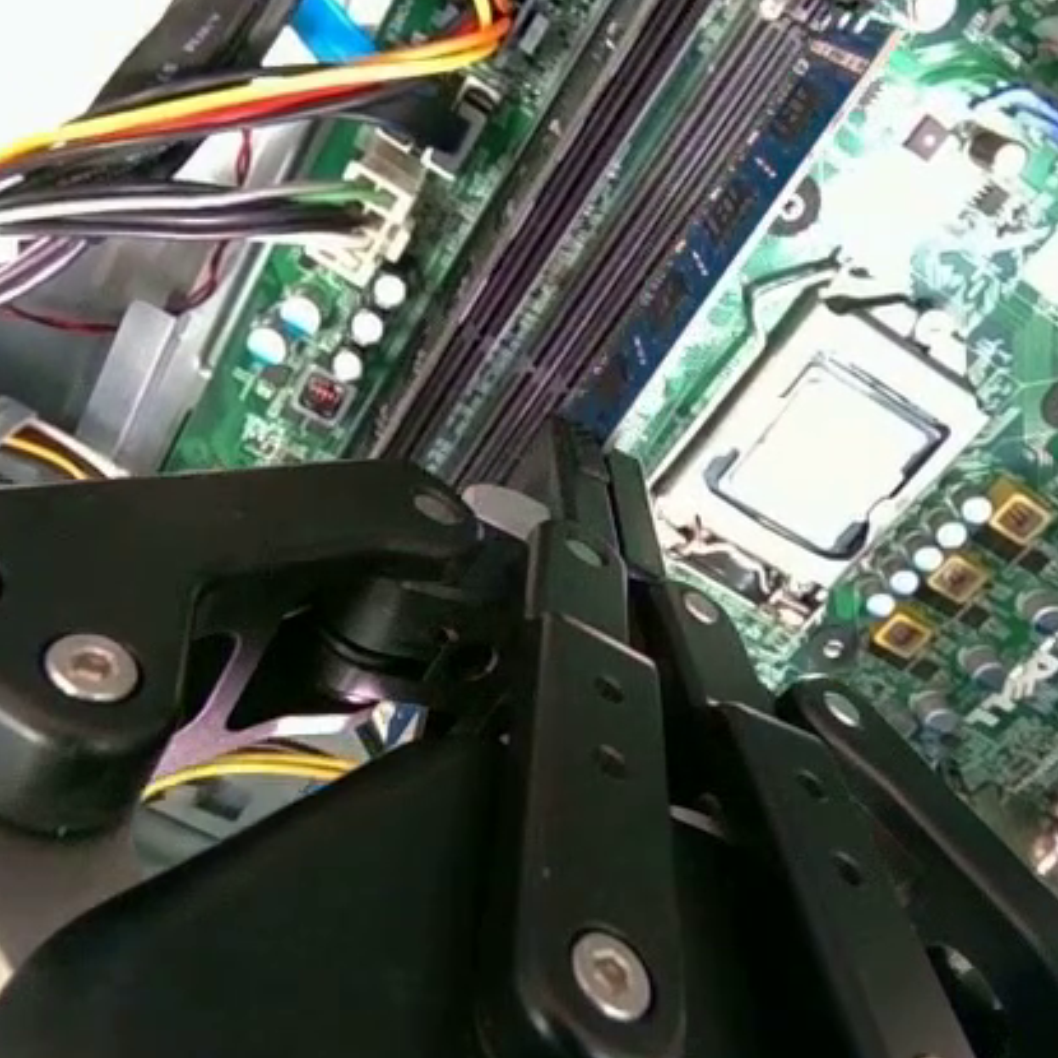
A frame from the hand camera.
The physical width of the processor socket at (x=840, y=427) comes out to 2 inches.
